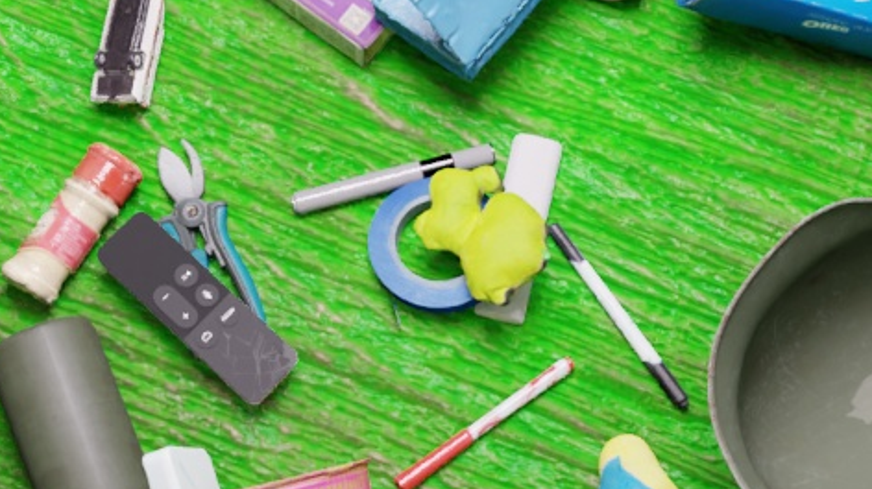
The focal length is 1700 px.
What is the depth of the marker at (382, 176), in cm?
114.8
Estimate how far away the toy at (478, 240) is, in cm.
110.0
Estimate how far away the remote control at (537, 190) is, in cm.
114.5
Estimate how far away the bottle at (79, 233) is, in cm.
111.6
